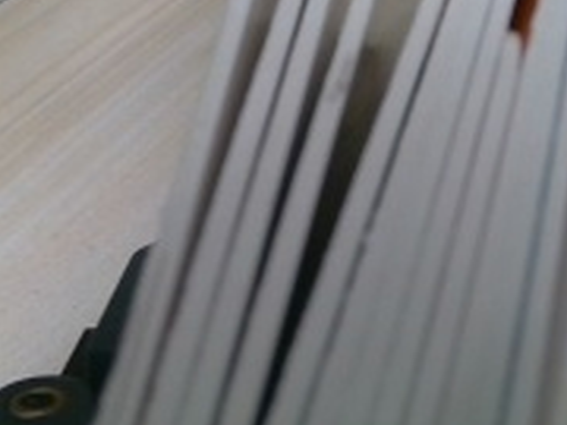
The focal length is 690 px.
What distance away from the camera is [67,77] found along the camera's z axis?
20.5 centimetres

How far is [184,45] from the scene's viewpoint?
217mm

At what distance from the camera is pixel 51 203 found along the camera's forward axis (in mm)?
181

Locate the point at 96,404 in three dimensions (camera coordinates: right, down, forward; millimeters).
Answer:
(-21, 21, 74)

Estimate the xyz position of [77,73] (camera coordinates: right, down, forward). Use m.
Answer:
(-0.062, -0.041, 0.206)

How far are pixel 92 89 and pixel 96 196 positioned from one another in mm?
38

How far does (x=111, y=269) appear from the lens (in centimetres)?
17.2

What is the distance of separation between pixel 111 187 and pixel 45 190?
1.8 cm

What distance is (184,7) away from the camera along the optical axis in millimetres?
227

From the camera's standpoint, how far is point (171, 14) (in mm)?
225

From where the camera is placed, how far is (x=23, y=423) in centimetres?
6.9

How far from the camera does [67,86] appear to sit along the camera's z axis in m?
0.20

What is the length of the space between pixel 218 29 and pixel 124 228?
80mm

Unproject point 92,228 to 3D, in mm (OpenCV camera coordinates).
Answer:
(-50, 4, 178)

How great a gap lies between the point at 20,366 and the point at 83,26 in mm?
113

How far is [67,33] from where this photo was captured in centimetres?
21.5

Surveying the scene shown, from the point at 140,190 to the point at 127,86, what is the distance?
3.8 cm
